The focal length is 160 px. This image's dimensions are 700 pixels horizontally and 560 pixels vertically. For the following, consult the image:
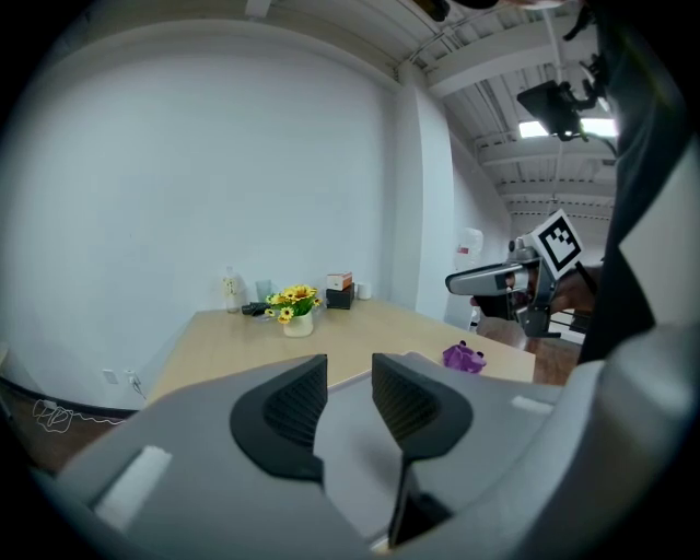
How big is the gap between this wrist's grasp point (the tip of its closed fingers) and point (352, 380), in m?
0.277

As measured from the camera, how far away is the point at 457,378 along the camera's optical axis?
6.6 centimetres

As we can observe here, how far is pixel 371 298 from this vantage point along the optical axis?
1017mm

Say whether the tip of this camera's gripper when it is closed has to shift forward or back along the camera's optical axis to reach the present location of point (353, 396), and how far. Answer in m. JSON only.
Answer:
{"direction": "forward", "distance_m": 0.185}

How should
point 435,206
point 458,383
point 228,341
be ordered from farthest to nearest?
point 435,206 > point 228,341 > point 458,383

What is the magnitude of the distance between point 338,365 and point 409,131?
1635 mm

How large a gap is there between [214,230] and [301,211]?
44.8 cm

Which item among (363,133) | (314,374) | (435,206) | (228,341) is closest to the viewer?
(314,374)

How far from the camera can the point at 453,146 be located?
64.75 inches

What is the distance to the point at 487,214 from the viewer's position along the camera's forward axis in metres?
2.352

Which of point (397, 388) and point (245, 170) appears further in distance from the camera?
point (245, 170)

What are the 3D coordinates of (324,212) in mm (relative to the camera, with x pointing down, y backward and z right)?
(-381, -926, -149)

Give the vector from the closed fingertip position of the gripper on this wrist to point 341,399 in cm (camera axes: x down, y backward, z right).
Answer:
(19.2, -17.6, -2.4)

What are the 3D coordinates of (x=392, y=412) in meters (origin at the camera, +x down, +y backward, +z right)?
(0.086, -0.085, 0.027)

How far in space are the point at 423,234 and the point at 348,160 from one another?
0.725m

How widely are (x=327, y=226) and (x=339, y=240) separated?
0.371ft

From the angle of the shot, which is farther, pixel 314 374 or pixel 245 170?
pixel 245 170

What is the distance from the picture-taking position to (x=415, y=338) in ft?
1.800

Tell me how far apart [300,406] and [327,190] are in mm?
1027

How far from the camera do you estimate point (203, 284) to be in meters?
0.639

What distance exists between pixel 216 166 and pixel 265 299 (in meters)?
0.693

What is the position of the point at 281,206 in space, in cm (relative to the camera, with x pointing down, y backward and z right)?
(-37.3, -78.8, -35.5)

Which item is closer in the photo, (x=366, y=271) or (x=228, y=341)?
(x=228, y=341)

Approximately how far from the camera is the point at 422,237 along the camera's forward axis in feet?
3.623

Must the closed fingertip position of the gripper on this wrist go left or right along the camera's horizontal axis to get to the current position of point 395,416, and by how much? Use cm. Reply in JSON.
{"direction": "right", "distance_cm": 2.0}

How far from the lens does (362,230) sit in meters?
1.098

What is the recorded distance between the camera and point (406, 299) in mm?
1255
